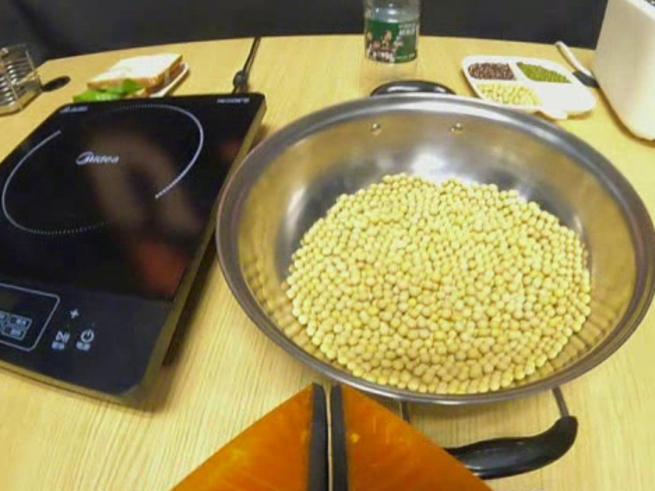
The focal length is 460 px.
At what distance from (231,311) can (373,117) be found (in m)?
0.183

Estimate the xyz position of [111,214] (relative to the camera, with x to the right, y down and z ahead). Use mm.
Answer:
(-145, -21, 276)

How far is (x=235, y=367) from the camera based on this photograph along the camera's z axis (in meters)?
0.244

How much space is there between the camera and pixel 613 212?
0.806 feet

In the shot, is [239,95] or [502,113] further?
[239,95]

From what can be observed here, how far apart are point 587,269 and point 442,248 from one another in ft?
0.321

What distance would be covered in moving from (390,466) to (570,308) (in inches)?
7.31

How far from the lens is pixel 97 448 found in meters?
0.200

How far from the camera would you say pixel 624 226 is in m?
0.234

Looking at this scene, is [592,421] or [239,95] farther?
[239,95]

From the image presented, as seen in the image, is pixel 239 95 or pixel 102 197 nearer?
pixel 102 197

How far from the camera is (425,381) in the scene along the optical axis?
217 millimetres

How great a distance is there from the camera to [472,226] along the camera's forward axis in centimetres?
29.3

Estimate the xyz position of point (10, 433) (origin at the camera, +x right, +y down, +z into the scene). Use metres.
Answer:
(-0.189, 0.137, 0.198)

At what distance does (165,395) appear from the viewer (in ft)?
0.751

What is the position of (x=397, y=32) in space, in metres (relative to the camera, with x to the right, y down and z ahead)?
(0.074, -0.246, 0.408)

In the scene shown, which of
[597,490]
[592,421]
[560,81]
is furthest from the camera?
[560,81]

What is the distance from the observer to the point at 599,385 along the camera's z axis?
218 millimetres

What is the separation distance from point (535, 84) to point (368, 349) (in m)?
0.445

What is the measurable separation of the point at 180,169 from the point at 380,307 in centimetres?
18.2

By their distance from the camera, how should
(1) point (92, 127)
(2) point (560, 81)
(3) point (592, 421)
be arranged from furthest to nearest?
(2) point (560, 81) > (1) point (92, 127) > (3) point (592, 421)

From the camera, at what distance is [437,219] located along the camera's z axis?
0.986ft

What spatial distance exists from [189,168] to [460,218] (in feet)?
0.654
